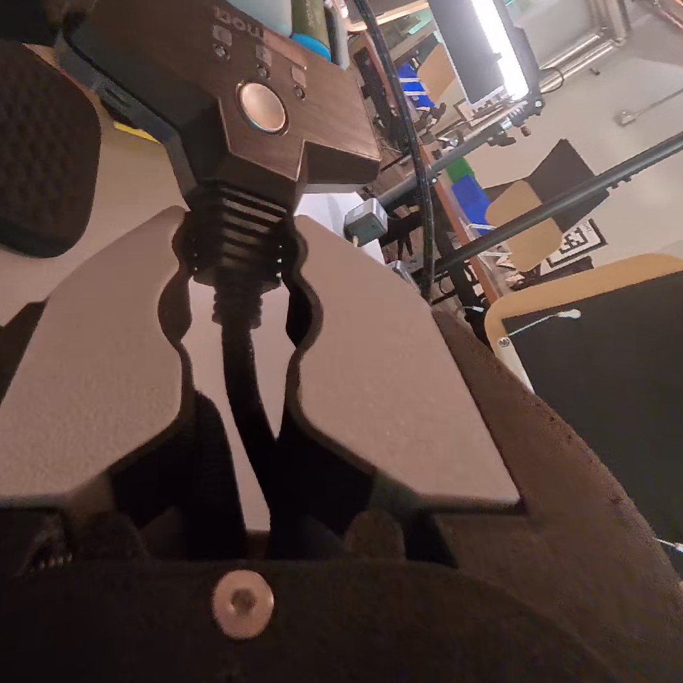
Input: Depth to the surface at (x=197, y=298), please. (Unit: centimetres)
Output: approx. 44.2 cm
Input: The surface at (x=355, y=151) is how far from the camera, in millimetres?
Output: approx. 147 mm
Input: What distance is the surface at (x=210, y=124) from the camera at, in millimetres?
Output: approx. 112 mm
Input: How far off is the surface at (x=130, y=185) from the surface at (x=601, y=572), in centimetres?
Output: approx. 43.8 cm
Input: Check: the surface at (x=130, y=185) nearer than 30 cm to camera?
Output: no
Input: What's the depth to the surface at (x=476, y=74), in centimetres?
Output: approx. 87.5 cm
